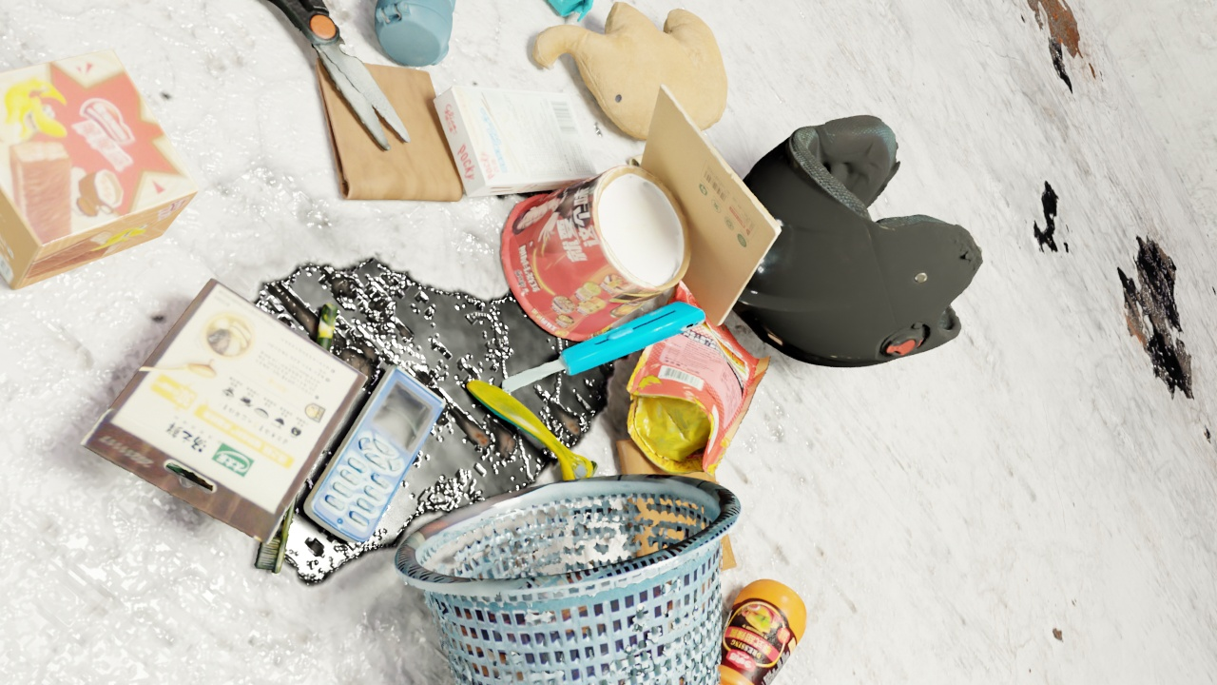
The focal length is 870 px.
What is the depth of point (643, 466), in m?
0.763
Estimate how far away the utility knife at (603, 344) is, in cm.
74.4
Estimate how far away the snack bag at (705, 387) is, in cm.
80.5
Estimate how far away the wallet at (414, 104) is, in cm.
68.3
